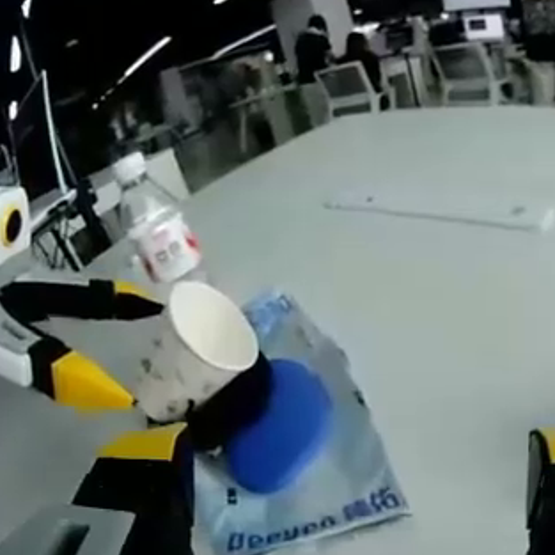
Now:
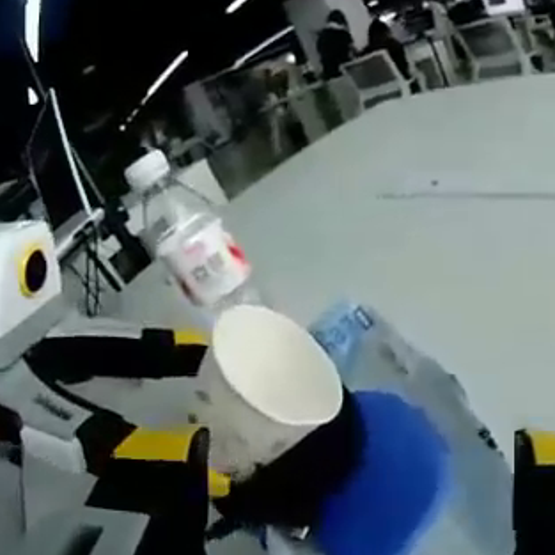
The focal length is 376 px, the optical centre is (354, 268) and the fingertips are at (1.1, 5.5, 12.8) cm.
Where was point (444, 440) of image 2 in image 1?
[330, 399]
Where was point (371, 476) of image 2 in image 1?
[273, 421]
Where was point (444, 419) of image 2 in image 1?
[332, 383]
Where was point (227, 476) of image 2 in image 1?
[169, 410]
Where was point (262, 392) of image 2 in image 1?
[202, 344]
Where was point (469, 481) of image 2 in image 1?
[343, 429]
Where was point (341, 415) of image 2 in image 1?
[255, 368]
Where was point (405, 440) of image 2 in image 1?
[302, 398]
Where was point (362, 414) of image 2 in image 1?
[273, 376]
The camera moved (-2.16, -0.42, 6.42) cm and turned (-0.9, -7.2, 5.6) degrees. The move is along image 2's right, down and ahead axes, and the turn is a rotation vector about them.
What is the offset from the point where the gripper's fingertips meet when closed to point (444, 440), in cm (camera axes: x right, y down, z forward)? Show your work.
Same point in image 1: (330, 399)
Lens distortion: too large to triangulate
Estimated depth ~ 16.2 cm
Right of the camera ~ 4.3 cm
Down from the camera ~ 8.2 cm
From the fingertips = (right, down, depth) - fingertips = (4.3, 8.2, 16.2) - (1.1, 5.5, 12.8) = (3.2, 2.7, 3.4) cm
Between the fingers? no
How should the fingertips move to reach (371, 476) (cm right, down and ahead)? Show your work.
Same point in image 1: (273, 421)
Lens distortion: too large to triangulate
Estimated depth ~ 16.0 cm
Right of the camera ~ 0.8 cm
Down from the camera ~ 9.9 cm
From the fingertips = (right, down, depth) - fingertips = (0.8, 9.9, 16.0) - (1.1, 5.5, 12.8) = (-0.3, 4.4, 3.2) cm
Between the fingers? no
